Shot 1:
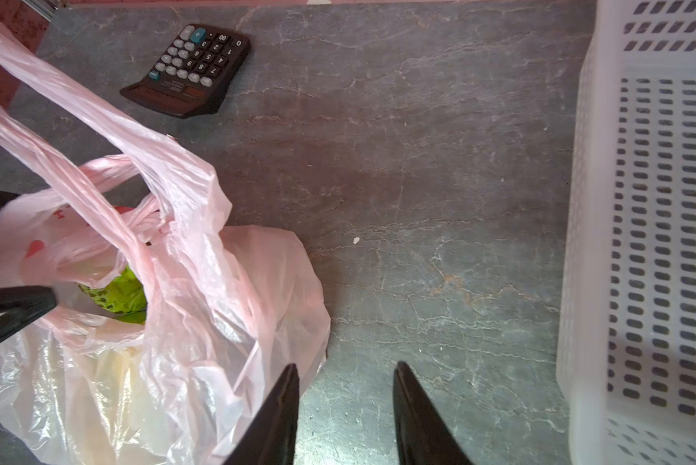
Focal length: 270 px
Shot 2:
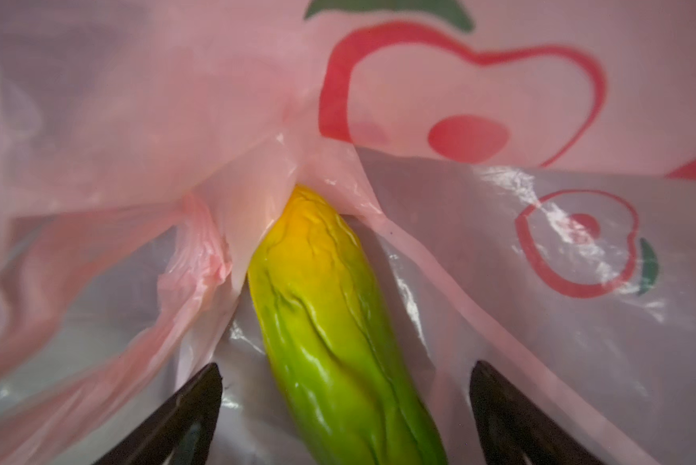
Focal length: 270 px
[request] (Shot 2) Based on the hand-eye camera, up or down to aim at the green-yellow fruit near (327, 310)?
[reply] up
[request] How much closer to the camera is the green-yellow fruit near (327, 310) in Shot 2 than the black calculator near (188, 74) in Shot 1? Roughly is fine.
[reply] 25 centimetres
